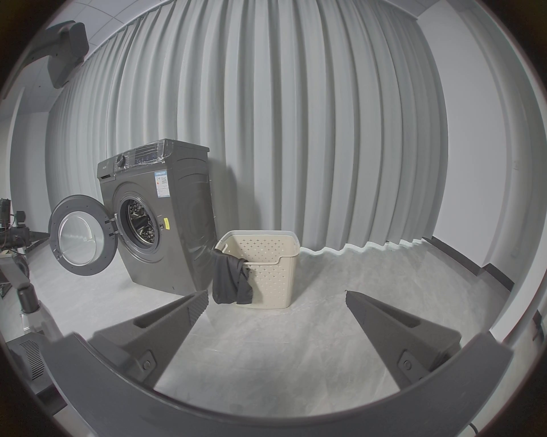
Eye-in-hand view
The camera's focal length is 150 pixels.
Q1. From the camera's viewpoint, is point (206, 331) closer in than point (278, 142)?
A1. Yes

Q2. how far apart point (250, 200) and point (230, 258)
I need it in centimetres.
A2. 62.1 centimetres

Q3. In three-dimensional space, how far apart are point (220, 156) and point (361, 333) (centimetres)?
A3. 138.9 centimetres

